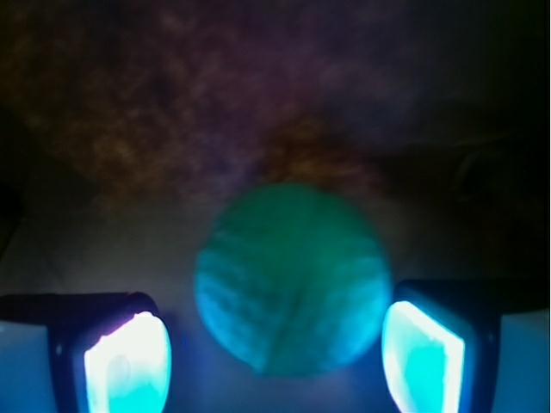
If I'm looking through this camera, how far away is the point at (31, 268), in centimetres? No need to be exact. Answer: Around 9 centimetres.
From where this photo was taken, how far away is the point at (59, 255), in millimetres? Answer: Around 89 millimetres.
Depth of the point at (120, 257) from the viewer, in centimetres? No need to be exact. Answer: Around 9 centimetres.
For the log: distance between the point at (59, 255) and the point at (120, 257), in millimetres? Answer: Around 21 millimetres.
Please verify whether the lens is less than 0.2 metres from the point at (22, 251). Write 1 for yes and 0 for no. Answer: 1
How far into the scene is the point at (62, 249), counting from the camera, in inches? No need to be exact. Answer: Around 4 inches.
